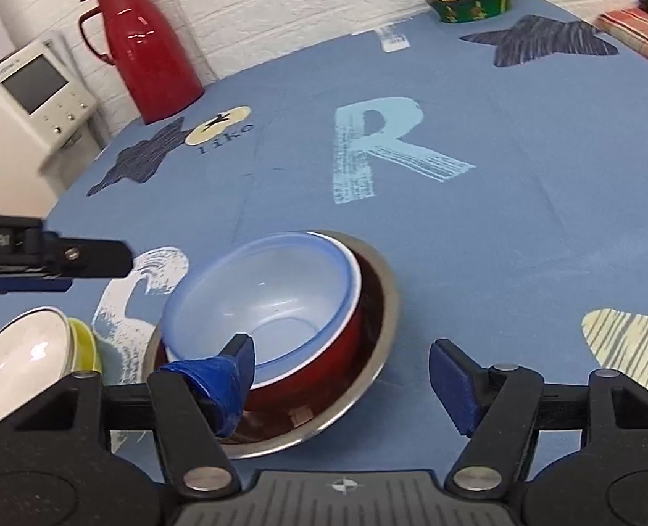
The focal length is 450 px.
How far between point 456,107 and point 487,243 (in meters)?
0.205

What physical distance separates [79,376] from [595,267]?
25.2 cm

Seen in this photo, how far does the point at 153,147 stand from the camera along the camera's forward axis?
2.246 ft

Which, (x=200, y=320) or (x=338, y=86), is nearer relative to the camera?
(x=200, y=320)

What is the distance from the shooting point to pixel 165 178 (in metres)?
0.555

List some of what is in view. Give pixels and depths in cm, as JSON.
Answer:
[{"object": "red jug", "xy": [141, 47], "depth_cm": 73.1}, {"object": "steel bowl", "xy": [378, 324], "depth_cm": 19.9}, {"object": "blue tablecloth", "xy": [532, 213], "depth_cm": 28.0}, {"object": "red bowl", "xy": [323, 361], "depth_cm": 18.6}, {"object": "yellow dish", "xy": [85, 343], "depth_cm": 31.1}]

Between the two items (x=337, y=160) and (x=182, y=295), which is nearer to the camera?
(x=182, y=295)

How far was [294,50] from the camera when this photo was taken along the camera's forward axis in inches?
32.73

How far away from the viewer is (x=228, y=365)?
0.108 m

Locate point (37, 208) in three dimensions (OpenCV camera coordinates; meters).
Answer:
(-0.604, -0.104, 0.829)

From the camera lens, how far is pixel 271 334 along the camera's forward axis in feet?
0.825

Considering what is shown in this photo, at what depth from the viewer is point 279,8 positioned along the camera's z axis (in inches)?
30.50

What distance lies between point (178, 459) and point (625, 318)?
0.735 ft

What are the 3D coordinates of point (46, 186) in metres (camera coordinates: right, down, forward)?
(-0.558, -0.143, 0.794)

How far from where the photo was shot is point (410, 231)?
12.36 inches

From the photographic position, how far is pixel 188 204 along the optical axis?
18.60 inches

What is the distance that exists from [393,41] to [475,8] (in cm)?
14.3

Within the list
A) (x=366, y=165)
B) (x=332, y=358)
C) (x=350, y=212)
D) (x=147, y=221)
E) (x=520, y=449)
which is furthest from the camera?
(x=147, y=221)
